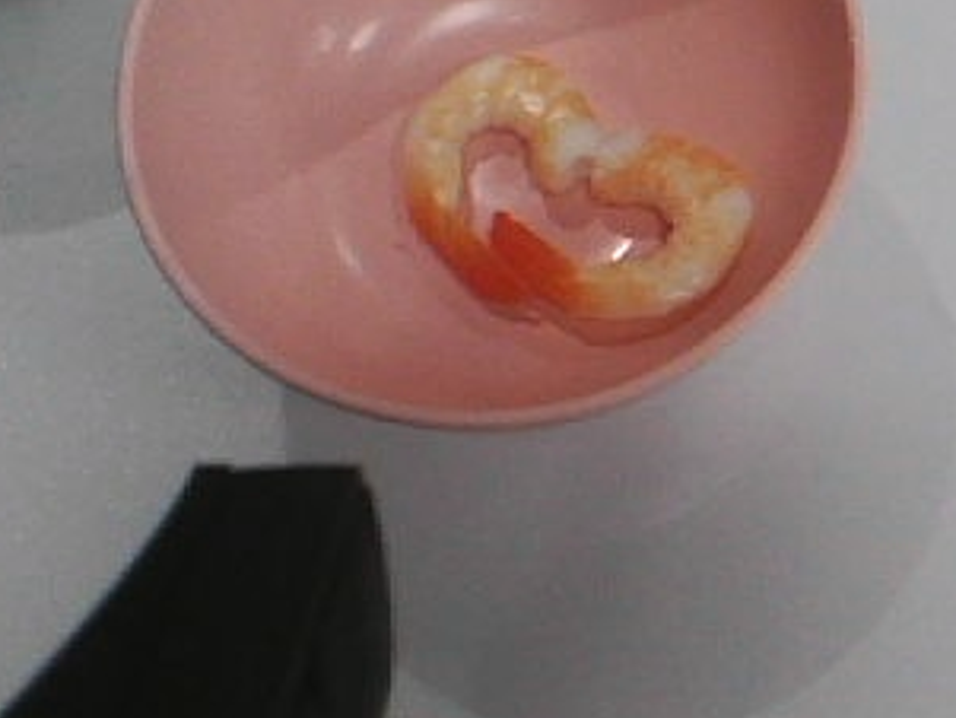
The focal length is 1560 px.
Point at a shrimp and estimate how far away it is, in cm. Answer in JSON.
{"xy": [671, 176], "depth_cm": 31.6}
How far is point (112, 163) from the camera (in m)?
0.341
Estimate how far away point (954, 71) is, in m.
0.344
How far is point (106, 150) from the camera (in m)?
0.342
